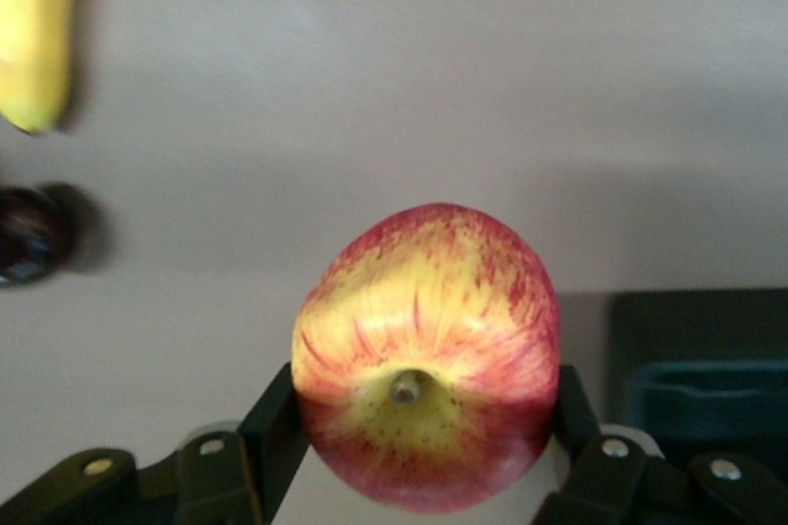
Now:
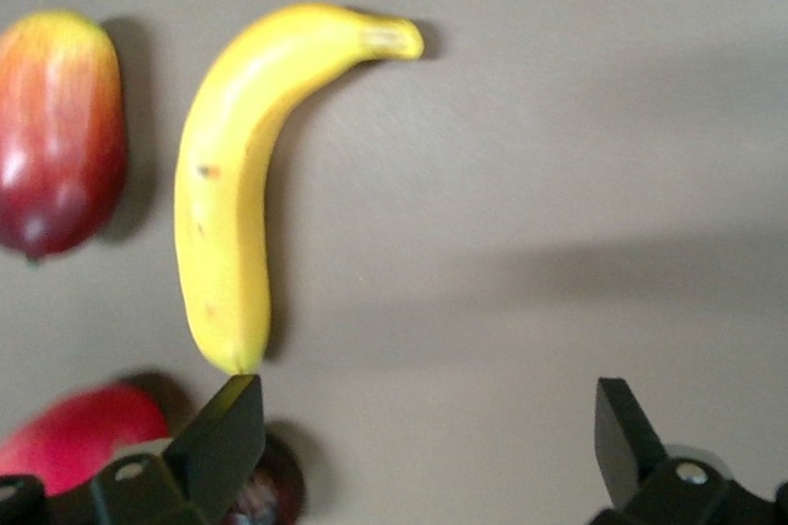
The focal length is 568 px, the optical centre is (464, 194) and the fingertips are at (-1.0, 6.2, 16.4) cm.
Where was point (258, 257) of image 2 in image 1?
[57, 33]
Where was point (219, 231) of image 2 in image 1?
out of view
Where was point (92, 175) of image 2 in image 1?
out of view
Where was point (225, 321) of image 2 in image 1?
[15, 78]
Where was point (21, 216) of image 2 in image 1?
out of view
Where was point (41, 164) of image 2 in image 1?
out of view
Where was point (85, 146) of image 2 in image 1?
out of view
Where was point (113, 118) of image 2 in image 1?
out of view
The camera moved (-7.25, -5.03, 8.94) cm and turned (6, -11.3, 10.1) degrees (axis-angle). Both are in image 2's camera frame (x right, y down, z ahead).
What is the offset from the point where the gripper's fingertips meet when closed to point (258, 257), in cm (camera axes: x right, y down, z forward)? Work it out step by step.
Match in image 1: (57, 33)
Lens distortion: small
Corrected for the turn = (57, 33) rotated by (-6, 11.3, -10.1) degrees = (198, 164)
Disparity in y = 164 - 257 = -93 px
Pixels from centre = 164 - 194 = -30 px
Depth = (focal length × move down - pixels from centre × move ahead) / disparity = (568 × (-5.03) - (-30) × 8.94) / (-93) = (-2857.04 - (-268.2)) / (-93) = -2588.84 / (-93) = 27.8 cm
Right of the camera = (x - centre x) × depth / focal length = (258 - 464) × 27.8 / 568 = -10.1 cm
Down from the camera = (y - centre y) × depth / focal length = (257 - 194) × 27.8 / 568 = 3.1 cm
Offset = (right, down, depth) - fingertips = (-10.1, 3.1, 27.8) - (-1.0, 6.2, 16.4) = (-9.1, -3.1, 11.4) cm
If I closed now, would that point be between the fingertips? no
